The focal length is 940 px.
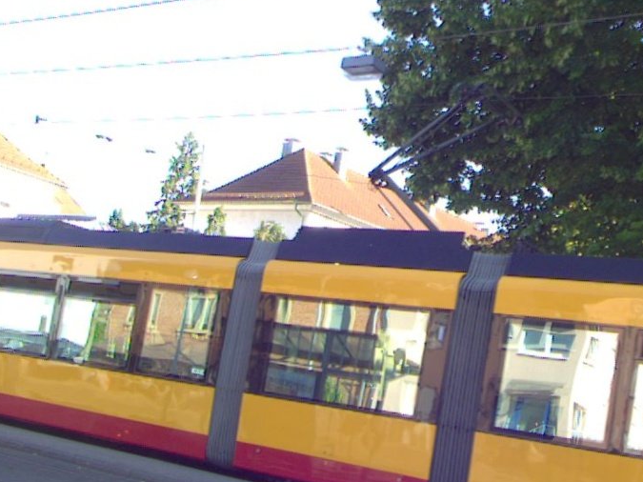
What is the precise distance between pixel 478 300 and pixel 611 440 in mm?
2231

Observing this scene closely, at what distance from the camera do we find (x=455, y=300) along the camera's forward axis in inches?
432

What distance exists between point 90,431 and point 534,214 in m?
8.02

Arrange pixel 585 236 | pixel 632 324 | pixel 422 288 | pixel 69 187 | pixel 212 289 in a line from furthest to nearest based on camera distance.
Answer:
pixel 69 187
pixel 585 236
pixel 212 289
pixel 422 288
pixel 632 324

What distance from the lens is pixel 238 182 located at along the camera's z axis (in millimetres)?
57175

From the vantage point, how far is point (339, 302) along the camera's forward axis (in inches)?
467

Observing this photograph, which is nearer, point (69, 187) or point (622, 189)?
point (622, 189)

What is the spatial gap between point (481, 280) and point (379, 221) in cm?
4507

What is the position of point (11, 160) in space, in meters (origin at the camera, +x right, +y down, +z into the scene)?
(-17.53, -4.26, 55.81)

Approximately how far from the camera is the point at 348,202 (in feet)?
181

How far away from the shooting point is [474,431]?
1047 cm

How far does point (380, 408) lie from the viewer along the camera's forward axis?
13756 millimetres

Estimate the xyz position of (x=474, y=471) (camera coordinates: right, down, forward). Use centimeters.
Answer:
(174, 249, 1032)

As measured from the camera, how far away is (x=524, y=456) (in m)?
10.0

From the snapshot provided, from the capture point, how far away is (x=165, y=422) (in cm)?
1312

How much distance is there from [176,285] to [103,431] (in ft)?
7.83

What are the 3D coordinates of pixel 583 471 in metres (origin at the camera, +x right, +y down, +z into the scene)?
(2.79, 2.34, 9.65)

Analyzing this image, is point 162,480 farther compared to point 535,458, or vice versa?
point 162,480

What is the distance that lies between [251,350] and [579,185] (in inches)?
251

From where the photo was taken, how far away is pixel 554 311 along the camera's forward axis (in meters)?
10.3

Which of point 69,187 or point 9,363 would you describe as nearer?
point 9,363

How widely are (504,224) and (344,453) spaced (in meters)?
7.06

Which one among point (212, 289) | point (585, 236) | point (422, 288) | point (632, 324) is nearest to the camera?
point (632, 324)
